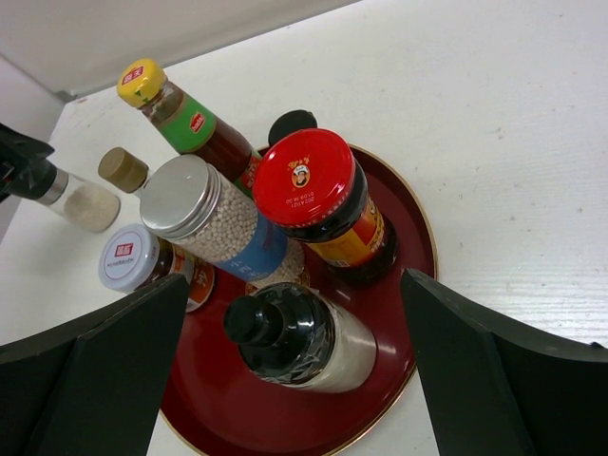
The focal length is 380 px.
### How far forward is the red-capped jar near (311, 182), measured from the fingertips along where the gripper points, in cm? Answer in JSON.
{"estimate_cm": 8.0}

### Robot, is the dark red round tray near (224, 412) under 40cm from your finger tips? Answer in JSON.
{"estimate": true}

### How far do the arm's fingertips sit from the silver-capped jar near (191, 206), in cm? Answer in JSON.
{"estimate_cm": 11.0}

